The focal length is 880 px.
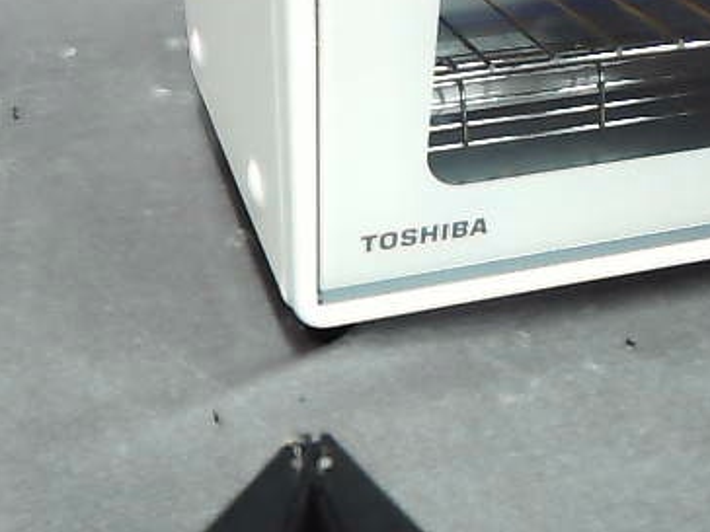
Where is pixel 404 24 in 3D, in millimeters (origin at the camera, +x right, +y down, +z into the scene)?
(12, -61, 227)

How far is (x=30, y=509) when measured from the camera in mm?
248

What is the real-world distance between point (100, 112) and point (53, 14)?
0.154m

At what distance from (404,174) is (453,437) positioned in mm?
84

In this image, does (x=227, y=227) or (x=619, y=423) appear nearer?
(x=619, y=423)

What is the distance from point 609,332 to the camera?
319 mm

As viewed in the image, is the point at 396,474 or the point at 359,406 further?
the point at 359,406

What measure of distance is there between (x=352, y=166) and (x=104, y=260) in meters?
0.144

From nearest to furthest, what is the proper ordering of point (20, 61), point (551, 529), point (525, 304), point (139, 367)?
point (551, 529)
point (139, 367)
point (525, 304)
point (20, 61)

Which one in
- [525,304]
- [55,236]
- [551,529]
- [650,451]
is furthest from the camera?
[55,236]

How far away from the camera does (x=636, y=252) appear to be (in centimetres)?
29.9

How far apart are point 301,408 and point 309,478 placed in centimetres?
17.4

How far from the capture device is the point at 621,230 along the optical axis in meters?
0.295

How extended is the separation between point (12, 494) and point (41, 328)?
0.077m

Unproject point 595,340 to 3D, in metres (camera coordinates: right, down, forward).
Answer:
(0.084, 0.026, 0.315)

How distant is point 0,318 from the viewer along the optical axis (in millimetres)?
318

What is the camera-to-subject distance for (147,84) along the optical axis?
19.09 inches

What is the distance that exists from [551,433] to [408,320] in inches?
2.69

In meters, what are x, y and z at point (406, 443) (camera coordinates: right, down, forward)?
(0.016, 0.055, 0.273)

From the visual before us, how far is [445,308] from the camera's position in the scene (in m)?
0.327

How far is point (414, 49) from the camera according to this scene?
0.232 metres

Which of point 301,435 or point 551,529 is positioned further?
point 301,435

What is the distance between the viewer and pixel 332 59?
226 mm
